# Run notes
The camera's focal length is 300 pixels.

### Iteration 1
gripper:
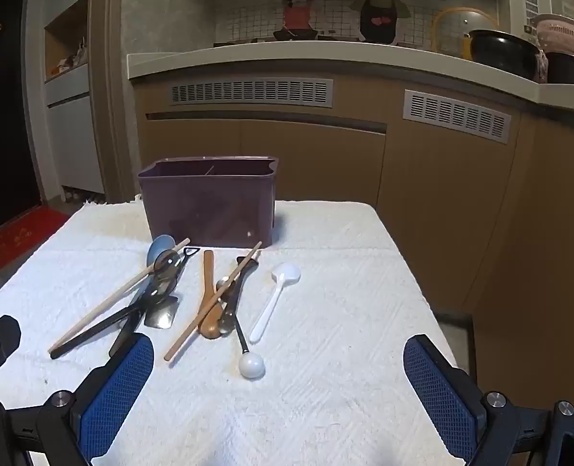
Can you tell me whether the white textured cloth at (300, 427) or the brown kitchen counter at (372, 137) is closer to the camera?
The white textured cloth is nearer.
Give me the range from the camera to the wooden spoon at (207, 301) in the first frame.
Depth: 305 millimeters.
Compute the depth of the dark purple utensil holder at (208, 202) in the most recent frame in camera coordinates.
371 millimeters.

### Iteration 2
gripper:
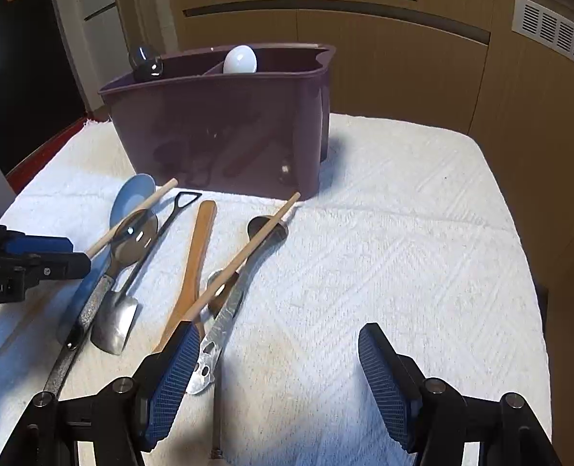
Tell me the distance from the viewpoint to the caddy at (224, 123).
About 193 millimeters.
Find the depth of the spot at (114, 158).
Close to 309 millimeters.

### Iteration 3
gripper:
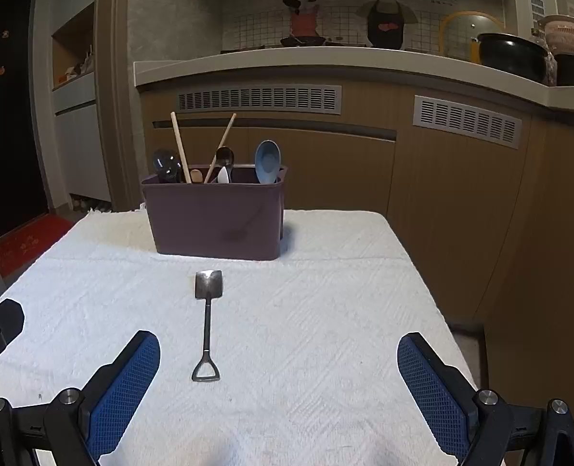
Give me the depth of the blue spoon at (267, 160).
393 millimeters from the camera.
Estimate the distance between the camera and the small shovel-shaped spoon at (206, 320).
Approximately 284 millimeters.
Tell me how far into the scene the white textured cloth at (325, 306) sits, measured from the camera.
Roughly 307 millimeters from the viewpoint.
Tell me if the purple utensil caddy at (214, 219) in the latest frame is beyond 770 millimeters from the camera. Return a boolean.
false
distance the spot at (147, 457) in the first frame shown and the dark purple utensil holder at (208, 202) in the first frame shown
I'd say 297 millimeters.
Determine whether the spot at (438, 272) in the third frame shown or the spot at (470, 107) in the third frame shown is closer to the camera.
The spot at (470, 107) in the third frame shown, by the look of it.
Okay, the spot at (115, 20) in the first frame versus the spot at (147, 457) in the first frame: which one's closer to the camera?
It's the spot at (147, 457) in the first frame.
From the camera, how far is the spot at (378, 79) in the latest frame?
Maybe 660 millimeters.
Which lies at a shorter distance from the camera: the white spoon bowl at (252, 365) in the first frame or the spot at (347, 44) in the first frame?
The white spoon bowl at (252, 365) in the first frame is nearer.
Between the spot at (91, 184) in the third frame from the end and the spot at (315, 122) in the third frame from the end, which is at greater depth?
The spot at (91, 184) in the third frame from the end, I'd say.
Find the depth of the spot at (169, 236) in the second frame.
The camera is 217 millimeters from the spot at (169, 236) in the second frame.
